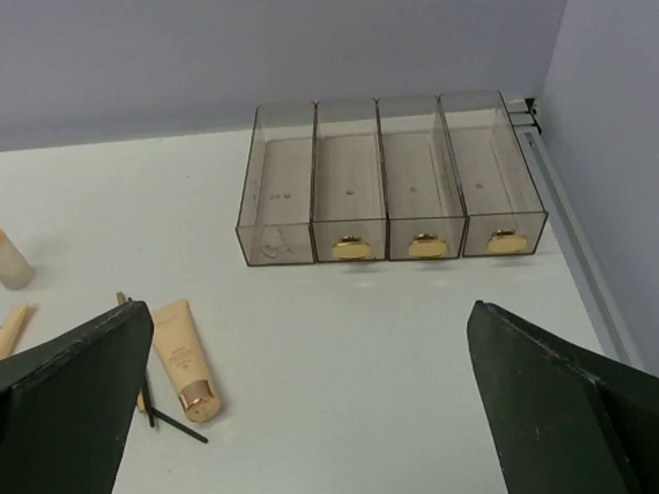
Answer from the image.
Find the distance between the point at (632, 134) and the point at (608, 2).
A) 5.9 inches
B) 3.3 inches
A
What's the distance to the point at (608, 2) from the camera position?
A) 6.9 inches
B) 12.5 inches
C) 41.1 inches
D) 22.7 inches
D
how far the point at (47, 204) from the point at (652, 323)
A) 8.8 inches
B) 15.8 inches
C) 28.5 inches
D) 51.5 inches
C
is the camera less than 12 inches away from the point at (652, 323)
A) No
B) Yes
A
How far is the point at (164, 45) from me, looking through this camera?
A) 11.7 inches
B) 7.6 inches
C) 17.9 inches
D) 27.3 inches
D
Camera distance of the point at (211, 235)?
A) 82.8 inches
B) 24.9 inches
C) 13.7 inches
D) 45.4 inches
B
Depth-wise, which is further back, the point at (151, 186) or the point at (632, 134)?
A) the point at (151, 186)
B) the point at (632, 134)
A
